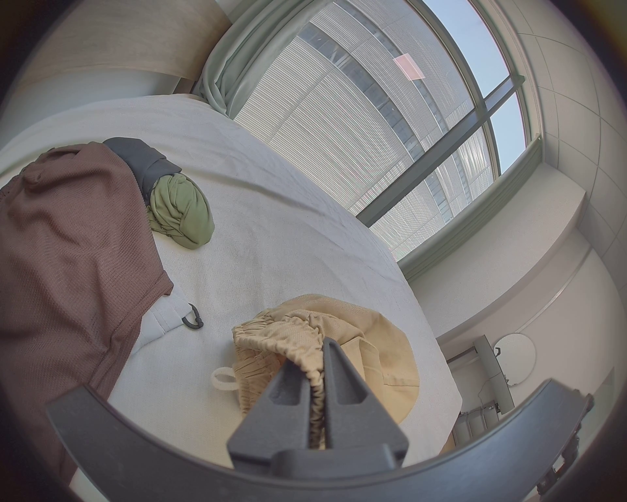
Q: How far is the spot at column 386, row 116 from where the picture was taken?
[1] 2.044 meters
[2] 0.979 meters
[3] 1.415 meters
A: [2] 0.979 meters
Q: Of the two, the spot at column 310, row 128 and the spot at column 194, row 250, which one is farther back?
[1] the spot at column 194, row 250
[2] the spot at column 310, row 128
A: [2] the spot at column 310, row 128
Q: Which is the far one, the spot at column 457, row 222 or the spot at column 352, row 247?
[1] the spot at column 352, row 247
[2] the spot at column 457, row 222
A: [2] the spot at column 457, row 222
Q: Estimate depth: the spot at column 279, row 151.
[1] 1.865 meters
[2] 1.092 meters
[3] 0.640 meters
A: [2] 1.092 meters
